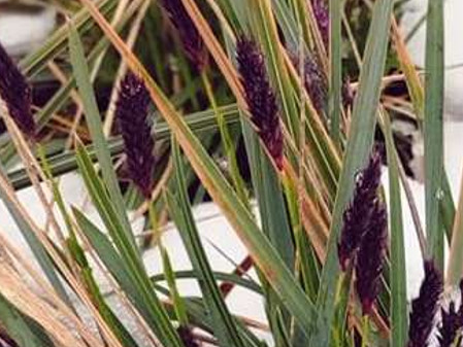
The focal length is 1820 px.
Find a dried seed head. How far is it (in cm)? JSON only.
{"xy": [260, 98], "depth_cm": 33.1}
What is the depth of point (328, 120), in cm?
40.0
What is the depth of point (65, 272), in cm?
37.7
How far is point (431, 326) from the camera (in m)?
0.34
